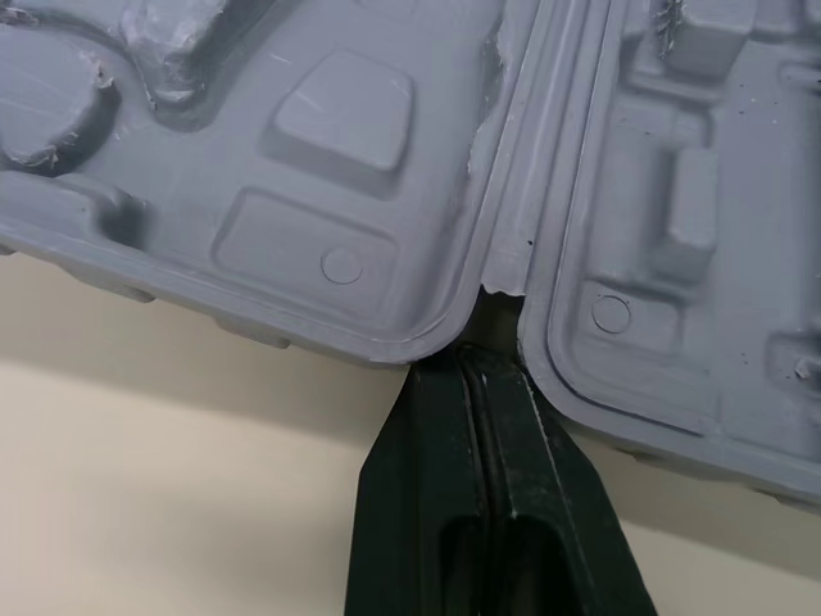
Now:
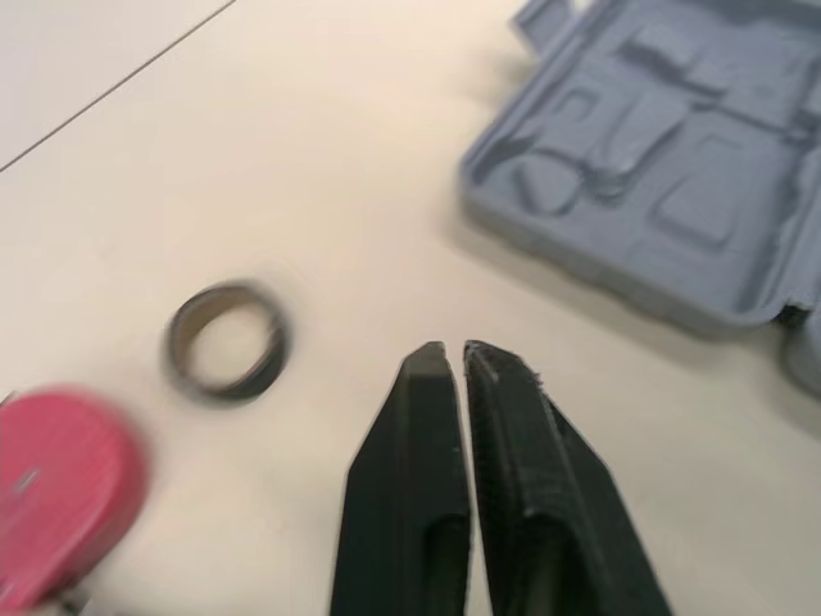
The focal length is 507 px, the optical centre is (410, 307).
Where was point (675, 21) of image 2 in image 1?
out of view
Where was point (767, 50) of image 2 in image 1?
out of view
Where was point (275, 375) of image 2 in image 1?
out of view
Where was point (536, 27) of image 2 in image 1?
out of view
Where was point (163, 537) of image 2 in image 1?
out of view
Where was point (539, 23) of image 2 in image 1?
out of view
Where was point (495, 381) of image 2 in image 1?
on the gripper
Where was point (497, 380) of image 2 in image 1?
on the gripper
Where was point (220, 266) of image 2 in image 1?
out of view
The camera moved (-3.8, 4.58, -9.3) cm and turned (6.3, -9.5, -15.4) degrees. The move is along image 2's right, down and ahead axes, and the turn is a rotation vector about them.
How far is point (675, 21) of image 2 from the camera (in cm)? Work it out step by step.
In image 1: out of view, so can't triangulate
Estimated depth ≈ 24.2 cm
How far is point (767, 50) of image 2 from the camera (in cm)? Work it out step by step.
In image 1: out of view, so can't triangulate
Estimated depth ≈ 23.0 cm
